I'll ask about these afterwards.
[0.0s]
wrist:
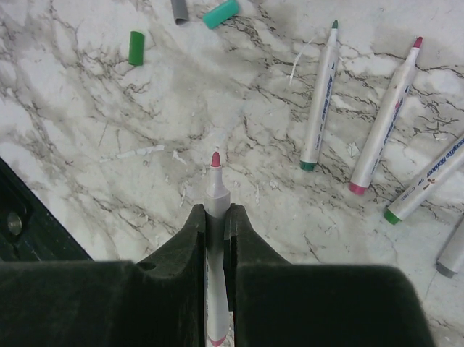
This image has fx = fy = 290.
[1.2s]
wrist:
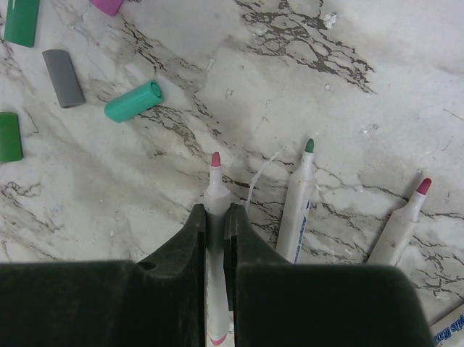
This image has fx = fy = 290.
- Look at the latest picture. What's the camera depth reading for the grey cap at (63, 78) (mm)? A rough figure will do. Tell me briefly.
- I'd estimate 156 mm.
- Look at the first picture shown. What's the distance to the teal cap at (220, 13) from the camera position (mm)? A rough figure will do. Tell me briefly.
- It's 237 mm away.
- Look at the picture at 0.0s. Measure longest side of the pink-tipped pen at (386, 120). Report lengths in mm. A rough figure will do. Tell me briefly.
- My estimate is 113 mm.
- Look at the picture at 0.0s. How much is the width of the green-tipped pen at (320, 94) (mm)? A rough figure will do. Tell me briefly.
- Roughly 13 mm.
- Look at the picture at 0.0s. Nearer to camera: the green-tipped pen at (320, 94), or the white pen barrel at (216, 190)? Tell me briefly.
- The white pen barrel, by the look of it.
